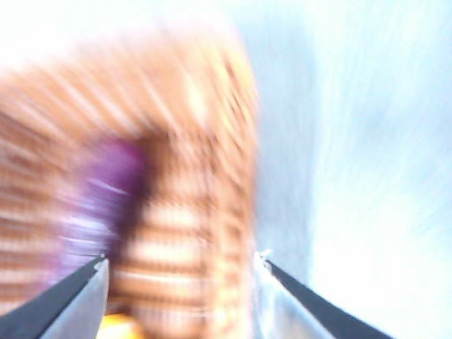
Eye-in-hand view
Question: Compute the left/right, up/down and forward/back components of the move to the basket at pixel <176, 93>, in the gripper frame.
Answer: 6 mm to the left, 44 mm up, 109 mm forward

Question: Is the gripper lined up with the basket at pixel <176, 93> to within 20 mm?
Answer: no

